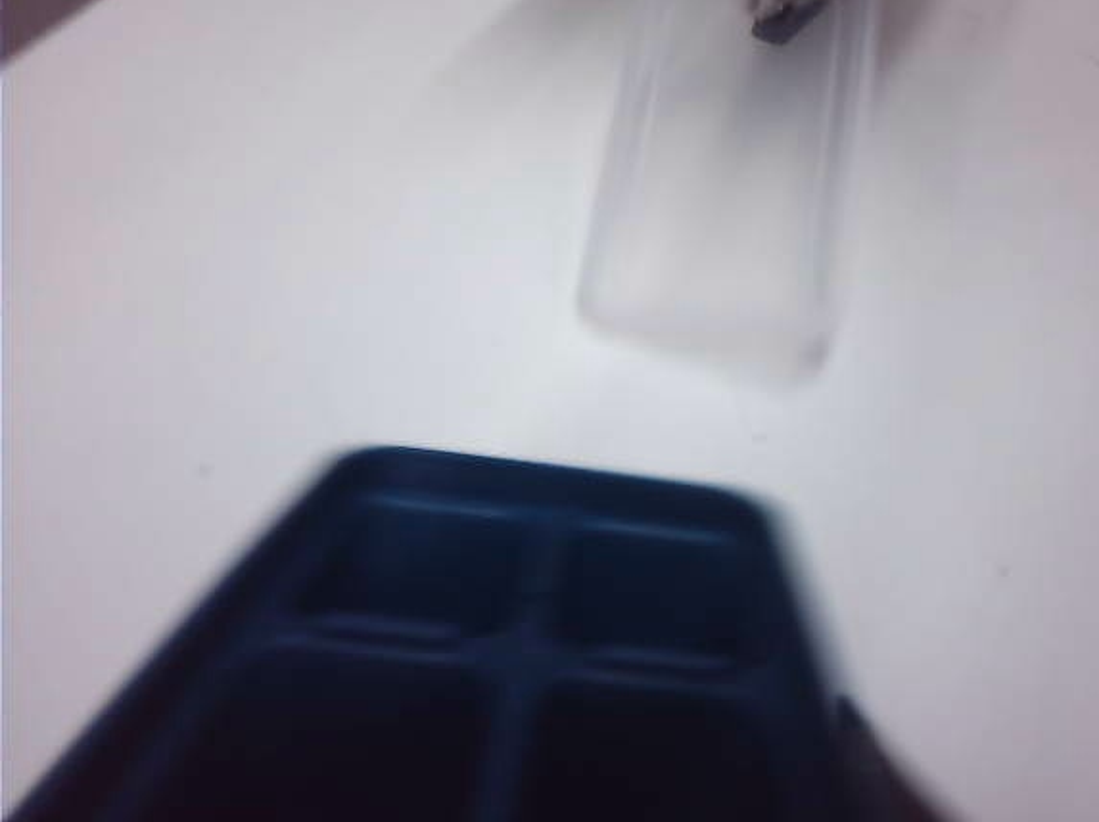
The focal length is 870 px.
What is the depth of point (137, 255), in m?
0.227
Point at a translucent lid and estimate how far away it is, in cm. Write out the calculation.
Pixel: (722, 194)
Endpoints: (611, 132), (848, 169)
Apparent size = √((848 − 611)² + (169 − 132)²) = 240 px
Actual size ≈ 7.2 cm
Depth = focal length × actual size / apparent size = 870 × 7.2 / 240 = 26.1 cm
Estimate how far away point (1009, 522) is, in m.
0.186
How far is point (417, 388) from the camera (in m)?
0.204
